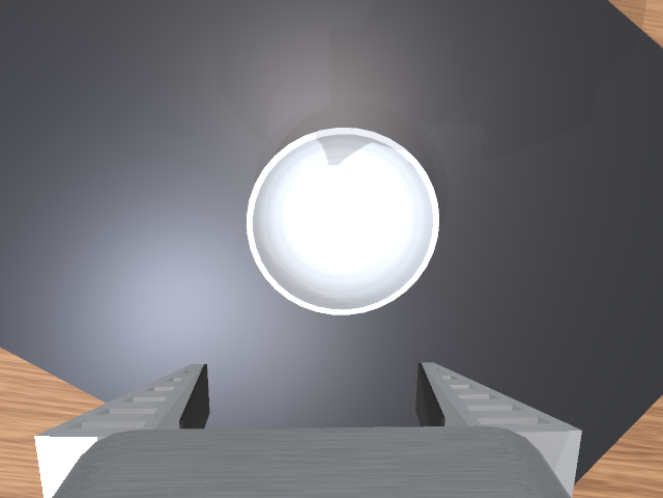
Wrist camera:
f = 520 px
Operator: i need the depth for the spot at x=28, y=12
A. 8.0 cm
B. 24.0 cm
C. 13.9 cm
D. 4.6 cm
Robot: B
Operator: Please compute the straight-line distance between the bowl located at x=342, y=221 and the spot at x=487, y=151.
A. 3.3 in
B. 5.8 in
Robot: A
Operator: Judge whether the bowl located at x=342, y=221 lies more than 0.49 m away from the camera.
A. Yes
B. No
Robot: B
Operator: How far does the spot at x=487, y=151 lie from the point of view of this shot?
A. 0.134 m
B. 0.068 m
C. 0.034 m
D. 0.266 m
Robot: D
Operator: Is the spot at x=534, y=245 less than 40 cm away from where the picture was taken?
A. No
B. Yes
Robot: B
